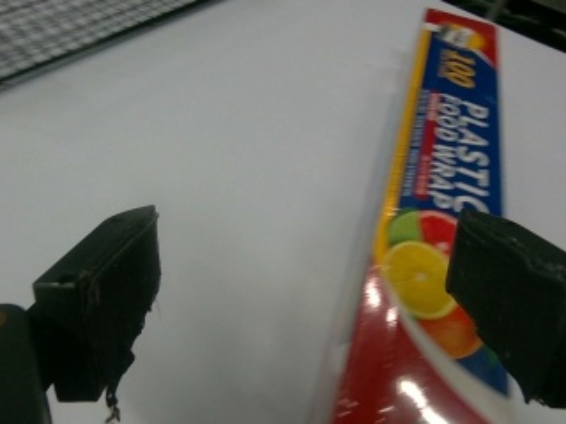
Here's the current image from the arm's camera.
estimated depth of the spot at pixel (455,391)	12.9 centimeters
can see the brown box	no
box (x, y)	(437,230)
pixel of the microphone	no microphone in this image
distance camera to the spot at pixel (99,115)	25.1 centimeters
